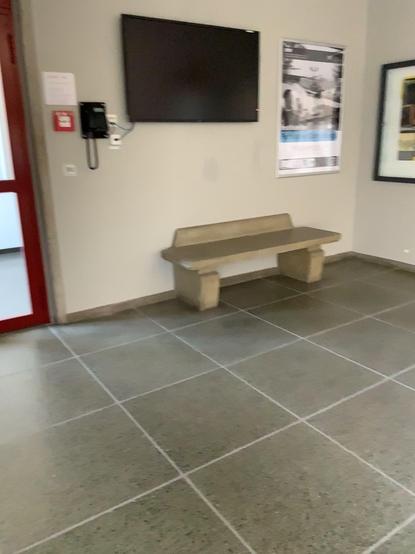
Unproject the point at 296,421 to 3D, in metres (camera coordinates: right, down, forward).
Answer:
(0.44, 0.73, 2.25)

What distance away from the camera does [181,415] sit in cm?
233

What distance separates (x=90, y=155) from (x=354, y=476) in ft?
8.91

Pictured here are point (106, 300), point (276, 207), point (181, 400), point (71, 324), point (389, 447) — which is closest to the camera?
point (389, 447)

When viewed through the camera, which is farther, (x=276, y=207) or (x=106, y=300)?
(x=276, y=207)

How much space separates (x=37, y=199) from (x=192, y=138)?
54.1 inches

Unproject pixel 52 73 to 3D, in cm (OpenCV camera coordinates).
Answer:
(-106, -135, 315)

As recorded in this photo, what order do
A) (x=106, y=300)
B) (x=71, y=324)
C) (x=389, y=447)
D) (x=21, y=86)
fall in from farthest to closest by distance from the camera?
(x=106, y=300) → (x=71, y=324) → (x=21, y=86) → (x=389, y=447)

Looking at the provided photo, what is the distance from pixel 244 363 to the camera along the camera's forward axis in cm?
285

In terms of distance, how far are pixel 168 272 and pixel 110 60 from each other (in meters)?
1.72

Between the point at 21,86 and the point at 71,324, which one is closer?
the point at 21,86

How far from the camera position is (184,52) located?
3.61m

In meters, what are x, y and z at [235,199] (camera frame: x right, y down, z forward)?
(0.27, -0.66, 4.28)

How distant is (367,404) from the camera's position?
2379 mm

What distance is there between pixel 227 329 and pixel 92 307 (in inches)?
44.5

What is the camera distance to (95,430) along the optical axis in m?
2.21

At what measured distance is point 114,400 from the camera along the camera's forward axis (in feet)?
8.09

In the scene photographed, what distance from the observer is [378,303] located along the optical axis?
3.76 metres

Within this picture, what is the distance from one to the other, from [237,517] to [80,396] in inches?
45.9

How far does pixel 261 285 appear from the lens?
425 cm

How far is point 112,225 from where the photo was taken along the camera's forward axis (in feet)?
12.0

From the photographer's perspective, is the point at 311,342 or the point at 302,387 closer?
the point at 302,387

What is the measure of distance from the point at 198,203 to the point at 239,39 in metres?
1.40
